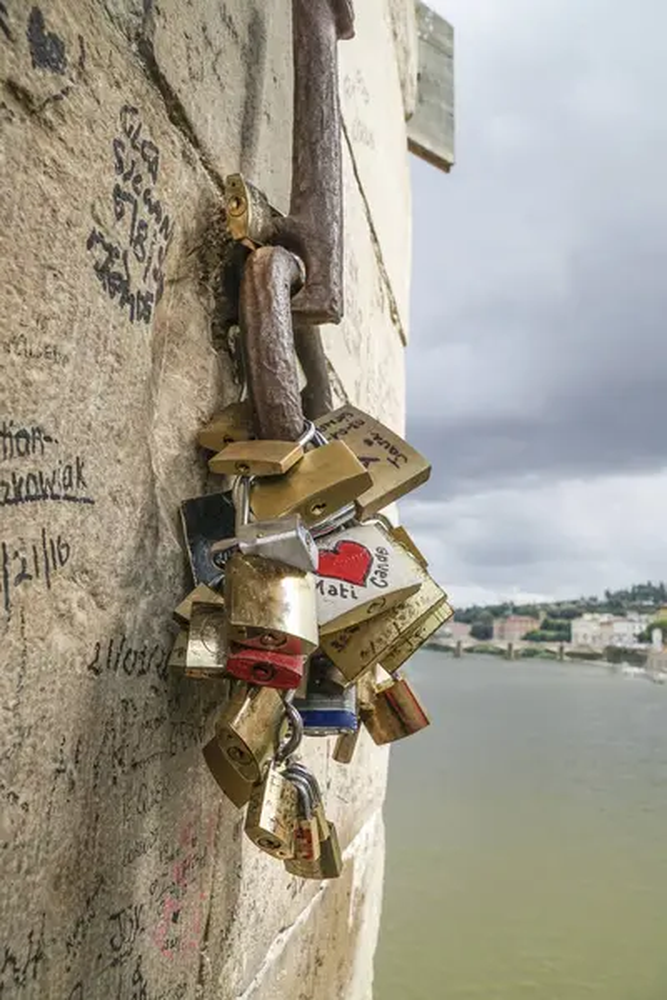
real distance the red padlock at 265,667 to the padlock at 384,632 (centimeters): 11.1
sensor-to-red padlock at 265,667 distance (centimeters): 48.5
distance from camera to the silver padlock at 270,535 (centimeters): 48.6
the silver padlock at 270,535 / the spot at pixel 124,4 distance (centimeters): 23.1
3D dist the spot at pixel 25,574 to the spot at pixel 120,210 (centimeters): 16.1
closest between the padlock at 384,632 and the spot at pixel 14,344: spot at pixel 14,344
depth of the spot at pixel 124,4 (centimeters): 50.1
